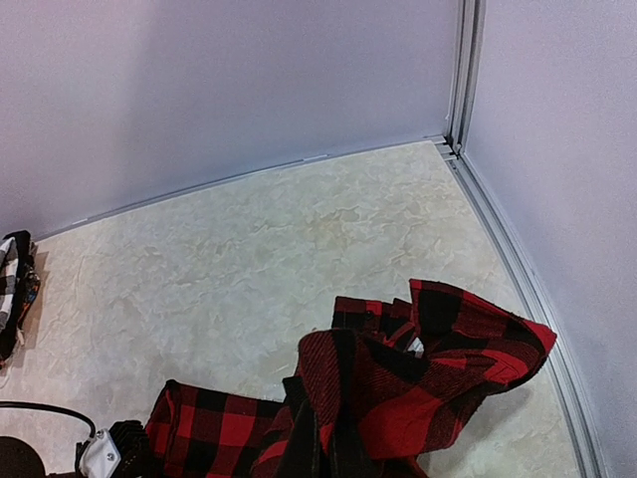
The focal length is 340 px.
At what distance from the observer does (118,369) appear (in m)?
0.400

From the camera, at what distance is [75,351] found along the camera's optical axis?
42.3 centimetres

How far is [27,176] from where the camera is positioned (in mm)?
490

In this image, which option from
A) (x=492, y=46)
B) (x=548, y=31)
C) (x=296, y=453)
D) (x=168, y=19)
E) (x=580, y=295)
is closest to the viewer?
(x=296, y=453)

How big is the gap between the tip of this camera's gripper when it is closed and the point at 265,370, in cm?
31.6

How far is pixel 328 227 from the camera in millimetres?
495

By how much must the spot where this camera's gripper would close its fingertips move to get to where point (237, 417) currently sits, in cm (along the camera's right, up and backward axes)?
(-9.7, -15.5, -25.4)

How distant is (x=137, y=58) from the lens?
1.293 feet

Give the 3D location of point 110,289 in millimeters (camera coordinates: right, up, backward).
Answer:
(-345, -85, -484)

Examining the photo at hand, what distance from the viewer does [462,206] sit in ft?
1.587

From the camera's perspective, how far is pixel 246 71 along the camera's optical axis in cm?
45.2

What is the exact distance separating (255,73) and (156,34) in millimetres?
159

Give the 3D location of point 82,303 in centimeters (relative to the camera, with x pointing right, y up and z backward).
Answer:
(-40.7, -11.2, -47.5)

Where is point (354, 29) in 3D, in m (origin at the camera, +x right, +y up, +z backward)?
(0.050, 0.300, -0.425)

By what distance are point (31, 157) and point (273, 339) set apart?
558mm

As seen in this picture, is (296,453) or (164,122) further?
(164,122)

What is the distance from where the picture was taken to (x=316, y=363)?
0.275 ft

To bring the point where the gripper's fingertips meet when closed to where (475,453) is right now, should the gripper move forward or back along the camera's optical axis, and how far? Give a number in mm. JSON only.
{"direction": "forward", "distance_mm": 197}

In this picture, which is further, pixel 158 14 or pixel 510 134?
pixel 510 134

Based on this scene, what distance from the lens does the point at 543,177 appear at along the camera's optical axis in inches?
14.95

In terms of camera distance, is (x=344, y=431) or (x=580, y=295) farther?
(x=580, y=295)

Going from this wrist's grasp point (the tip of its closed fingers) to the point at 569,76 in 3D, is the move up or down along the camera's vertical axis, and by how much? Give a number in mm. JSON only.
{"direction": "up", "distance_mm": 231}

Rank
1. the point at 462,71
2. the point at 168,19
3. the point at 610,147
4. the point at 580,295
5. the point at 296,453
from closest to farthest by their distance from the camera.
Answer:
the point at 296,453 < the point at 610,147 < the point at 580,295 < the point at 168,19 < the point at 462,71

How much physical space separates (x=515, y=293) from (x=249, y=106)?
475 mm

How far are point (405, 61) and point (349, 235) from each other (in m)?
0.291

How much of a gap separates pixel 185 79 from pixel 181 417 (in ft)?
1.524

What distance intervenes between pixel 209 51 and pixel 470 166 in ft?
1.563
